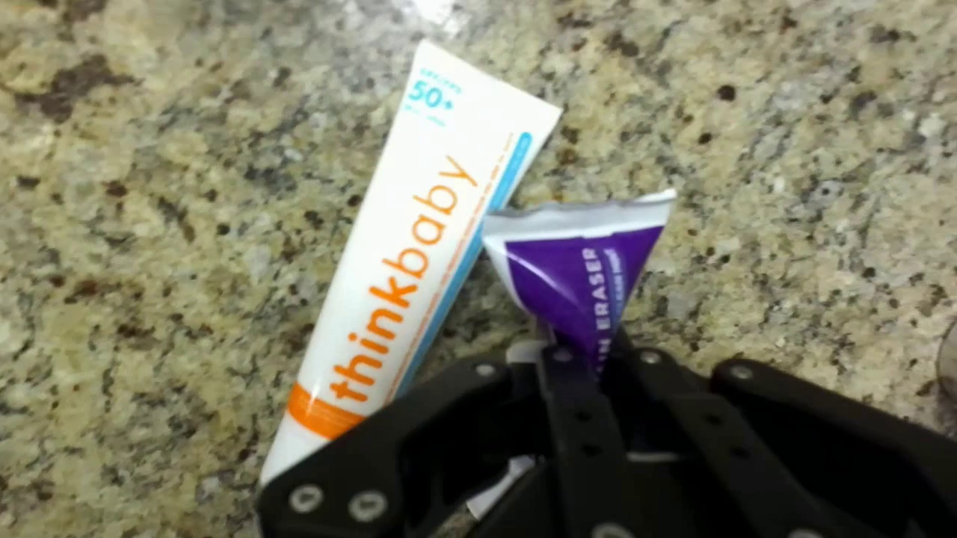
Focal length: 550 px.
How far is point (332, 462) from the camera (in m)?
0.092
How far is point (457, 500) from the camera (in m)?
0.114
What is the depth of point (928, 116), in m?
0.203
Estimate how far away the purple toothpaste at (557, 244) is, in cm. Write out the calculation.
Real span: about 3.9 cm
Opposite edges: (491, 215), (637, 281)
Apparent span = sqrt((637 - 491)^2 + (281 - 215)^2) = 160 px
Distance = focal length * real span / apparent span = 550 * 3.9 / 160 = 13.4 cm
